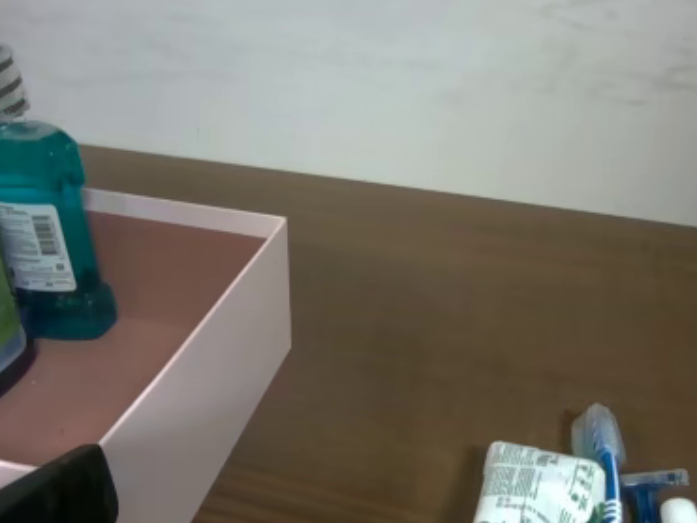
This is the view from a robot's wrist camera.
Prompt: Of point <570, 420> and point <108, 128>, which has the smaller depth?
Response: Point <570, 420>.

Prompt: Is it point <38, 130> or point <641, 95> that's farther from the camera?
Response: Point <641, 95>.

Prompt: Of point <111, 49> and point <594, 448>, which has the smaller depth?
Response: Point <594, 448>.

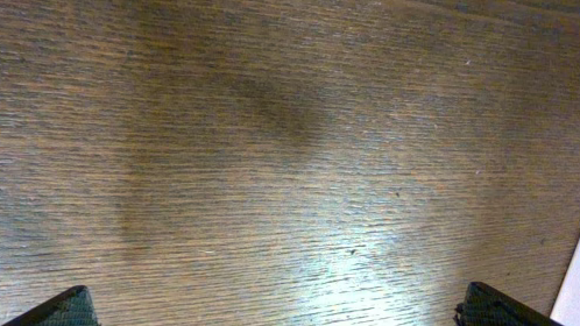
Prompt: Of point <289, 65> and point <564, 167>, which has the smaller depth?
Response: Point <289, 65>.

Prompt: Is it point <213, 29> or point <374, 229> that's farther from the camera?
Response: Point <374, 229>.

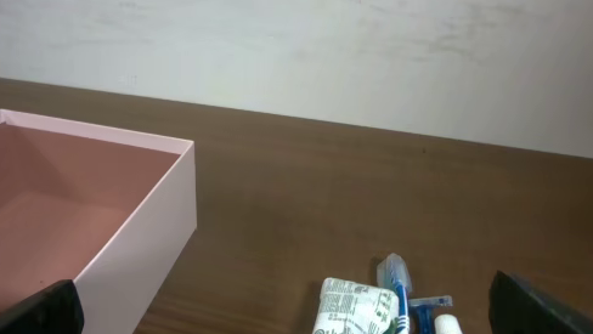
Prompt: Of point <457, 283> and point <445, 137>, which has the smaller depth?
Response: Point <457, 283>.

Prompt: Is it point <114, 243> or point <114, 225> that's farther from the camera?
Response: Point <114, 225>.

